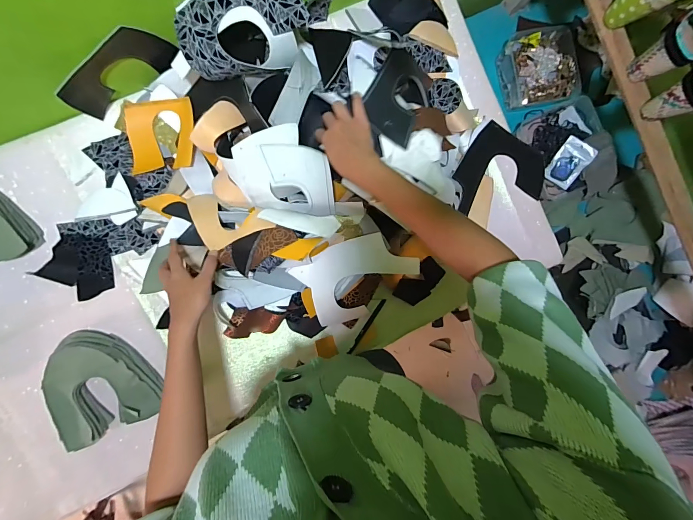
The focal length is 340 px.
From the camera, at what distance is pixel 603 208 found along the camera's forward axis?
2.721 feet

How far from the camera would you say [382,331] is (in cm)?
66.1

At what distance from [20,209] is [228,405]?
472 mm

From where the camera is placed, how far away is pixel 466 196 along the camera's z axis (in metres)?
0.665

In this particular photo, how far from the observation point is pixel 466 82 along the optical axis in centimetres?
66.4

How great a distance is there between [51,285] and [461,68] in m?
0.832

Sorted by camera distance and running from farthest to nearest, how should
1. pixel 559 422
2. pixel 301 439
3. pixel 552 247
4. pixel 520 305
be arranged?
pixel 552 247, pixel 520 305, pixel 301 439, pixel 559 422

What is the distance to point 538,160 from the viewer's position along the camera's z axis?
664 mm

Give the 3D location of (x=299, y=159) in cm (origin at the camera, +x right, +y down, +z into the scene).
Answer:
(-6.9, -14.7, 49.7)

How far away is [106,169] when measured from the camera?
56.8 cm

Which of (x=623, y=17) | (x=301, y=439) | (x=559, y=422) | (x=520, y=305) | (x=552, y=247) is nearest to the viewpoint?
(x=559, y=422)

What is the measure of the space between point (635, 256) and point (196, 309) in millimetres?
985

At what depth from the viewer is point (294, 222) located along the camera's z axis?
0.520m

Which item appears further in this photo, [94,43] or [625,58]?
[625,58]

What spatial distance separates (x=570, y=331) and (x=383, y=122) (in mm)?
373

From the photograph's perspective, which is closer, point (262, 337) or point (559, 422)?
point (559, 422)

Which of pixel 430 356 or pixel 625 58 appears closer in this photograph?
pixel 625 58

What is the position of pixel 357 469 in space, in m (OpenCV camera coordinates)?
(0.008, 0.151, 0.244)

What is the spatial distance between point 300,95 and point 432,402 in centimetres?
47.9

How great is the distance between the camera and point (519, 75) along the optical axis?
763mm

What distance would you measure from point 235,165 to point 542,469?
48.0 centimetres

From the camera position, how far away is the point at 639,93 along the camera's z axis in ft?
1.940

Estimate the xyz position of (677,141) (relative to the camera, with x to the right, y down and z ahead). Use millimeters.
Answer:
(829, -297, 848)
